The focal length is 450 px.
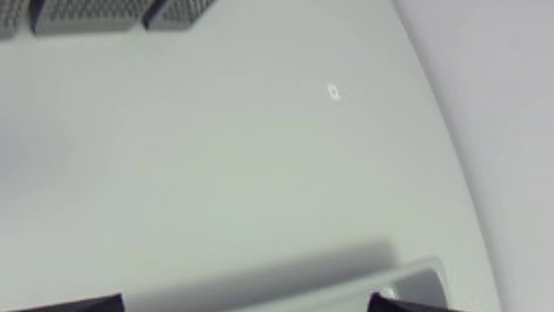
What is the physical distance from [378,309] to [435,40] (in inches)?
26.81

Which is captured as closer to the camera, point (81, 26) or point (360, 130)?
point (81, 26)

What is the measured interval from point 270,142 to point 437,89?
16.18 inches

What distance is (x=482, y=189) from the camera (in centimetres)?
64.4

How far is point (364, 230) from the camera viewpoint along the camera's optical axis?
43.9 cm

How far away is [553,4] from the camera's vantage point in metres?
0.540

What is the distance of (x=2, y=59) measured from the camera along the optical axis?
0.268 m

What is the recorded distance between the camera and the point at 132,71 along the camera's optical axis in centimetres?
33.6

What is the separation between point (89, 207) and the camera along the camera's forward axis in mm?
273

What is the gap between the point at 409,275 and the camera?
410 millimetres

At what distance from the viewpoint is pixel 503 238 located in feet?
2.019

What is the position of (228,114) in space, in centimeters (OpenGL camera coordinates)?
(-4.1, 3.6, -38.3)

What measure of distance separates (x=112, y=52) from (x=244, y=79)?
12.9 cm

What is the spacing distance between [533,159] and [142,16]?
0.553 meters

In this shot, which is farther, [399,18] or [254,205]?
[399,18]

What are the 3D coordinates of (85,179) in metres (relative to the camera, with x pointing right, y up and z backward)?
(-0.127, -0.014, -0.278)

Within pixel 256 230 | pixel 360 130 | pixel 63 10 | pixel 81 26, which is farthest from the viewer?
pixel 360 130

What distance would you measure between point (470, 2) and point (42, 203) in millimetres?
659

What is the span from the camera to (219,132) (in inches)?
14.52

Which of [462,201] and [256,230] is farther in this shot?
[462,201]

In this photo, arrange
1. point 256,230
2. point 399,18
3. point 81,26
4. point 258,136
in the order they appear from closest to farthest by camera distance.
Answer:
point 81,26 < point 256,230 < point 258,136 < point 399,18

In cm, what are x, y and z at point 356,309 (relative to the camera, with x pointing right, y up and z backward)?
(7.4, -13.9, -38.9)

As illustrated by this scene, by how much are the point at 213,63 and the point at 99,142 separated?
141mm
